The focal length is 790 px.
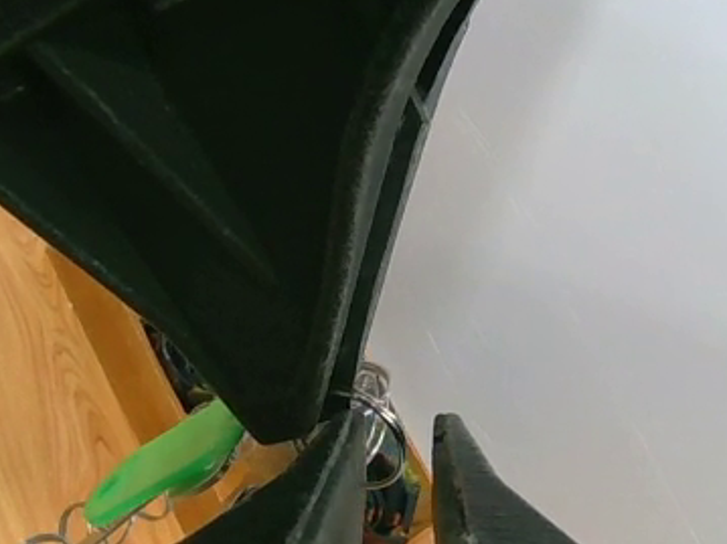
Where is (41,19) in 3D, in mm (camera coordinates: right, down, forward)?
(-36, -28, 93)

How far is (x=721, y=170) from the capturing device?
2.211ft

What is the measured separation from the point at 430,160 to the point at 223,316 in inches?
28.30

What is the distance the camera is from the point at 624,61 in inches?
28.41

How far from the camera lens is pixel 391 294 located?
85.5 cm

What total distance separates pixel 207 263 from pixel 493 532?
62 millimetres

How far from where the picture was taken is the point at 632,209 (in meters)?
0.72

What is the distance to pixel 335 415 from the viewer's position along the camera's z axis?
0.14 meters

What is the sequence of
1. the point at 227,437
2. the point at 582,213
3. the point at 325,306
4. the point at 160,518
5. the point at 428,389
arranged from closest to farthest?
the point at 325,306 < the point at 227,437 < the point at 160,518 < the point at 582,213 < the point at 428,389

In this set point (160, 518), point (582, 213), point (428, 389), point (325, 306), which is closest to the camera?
point (325, 306)

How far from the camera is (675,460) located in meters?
0.69

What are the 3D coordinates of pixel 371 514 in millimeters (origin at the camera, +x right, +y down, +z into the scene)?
(7, 193, 616)

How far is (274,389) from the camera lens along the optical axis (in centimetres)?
13.5

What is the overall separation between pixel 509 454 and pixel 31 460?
44.9 centimetres

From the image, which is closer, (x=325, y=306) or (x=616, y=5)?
(x=325, y=306)

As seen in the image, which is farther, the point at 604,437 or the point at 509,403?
the point at 509,403

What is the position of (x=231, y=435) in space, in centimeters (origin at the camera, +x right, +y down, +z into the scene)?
(-2.5, 3.2, 15.2)

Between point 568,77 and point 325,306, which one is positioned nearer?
point 325,306

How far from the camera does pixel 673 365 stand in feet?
2.28

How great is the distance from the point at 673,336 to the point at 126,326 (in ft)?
1.53

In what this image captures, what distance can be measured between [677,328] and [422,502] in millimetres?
294

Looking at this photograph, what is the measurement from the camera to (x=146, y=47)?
10.7cm

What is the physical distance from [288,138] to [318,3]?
1.9cm
